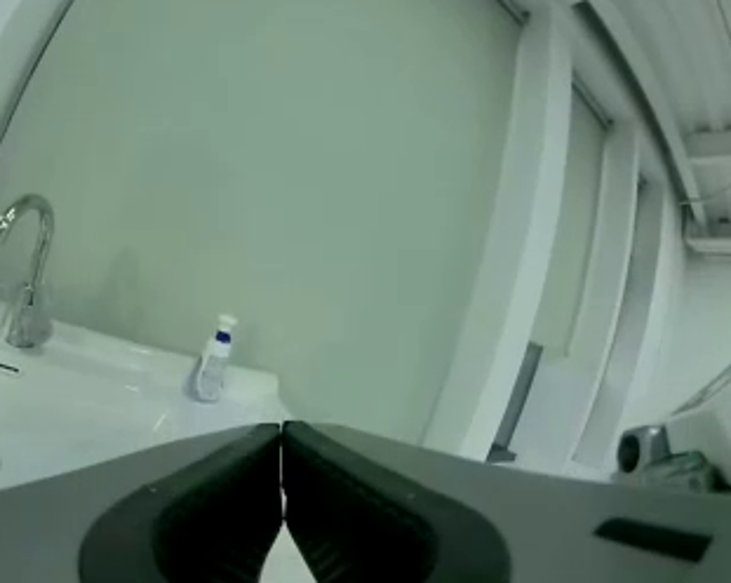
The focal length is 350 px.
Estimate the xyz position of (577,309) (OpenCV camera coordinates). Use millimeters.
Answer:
(1223, 111, 1992)

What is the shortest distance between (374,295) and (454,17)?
3.655 ft

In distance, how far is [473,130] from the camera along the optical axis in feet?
4.156

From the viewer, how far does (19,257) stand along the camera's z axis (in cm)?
52.0

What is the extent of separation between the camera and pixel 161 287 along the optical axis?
0.717 metres

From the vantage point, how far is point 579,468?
236.5 centimetres

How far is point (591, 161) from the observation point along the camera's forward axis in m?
1.946

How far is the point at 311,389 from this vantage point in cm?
100.0

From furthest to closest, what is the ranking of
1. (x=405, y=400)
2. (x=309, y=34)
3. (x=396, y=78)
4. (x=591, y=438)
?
(x=591, y=438) → (x=405, y=400) → (x=396, y=78) → (x=309, y=34)

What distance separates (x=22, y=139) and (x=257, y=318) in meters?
0.704

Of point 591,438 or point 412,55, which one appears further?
point 591,438

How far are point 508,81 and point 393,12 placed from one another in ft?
2.133

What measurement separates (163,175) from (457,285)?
102.9cm

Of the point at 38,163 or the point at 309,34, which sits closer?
the point at 38,163

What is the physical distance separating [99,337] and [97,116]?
1.614ft

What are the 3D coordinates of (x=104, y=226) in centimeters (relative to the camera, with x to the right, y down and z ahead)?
(-56.0, -13.8, 62.3)

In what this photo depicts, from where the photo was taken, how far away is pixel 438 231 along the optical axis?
1.208 m

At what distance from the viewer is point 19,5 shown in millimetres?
333

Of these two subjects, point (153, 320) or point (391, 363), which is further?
point (391, 363)

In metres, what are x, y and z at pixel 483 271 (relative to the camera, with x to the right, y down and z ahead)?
(0.454, -0.073, 1.377)

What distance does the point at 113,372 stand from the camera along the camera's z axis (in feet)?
1.670

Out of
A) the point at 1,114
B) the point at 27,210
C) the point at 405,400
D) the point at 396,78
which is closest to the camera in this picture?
the point at 27,210
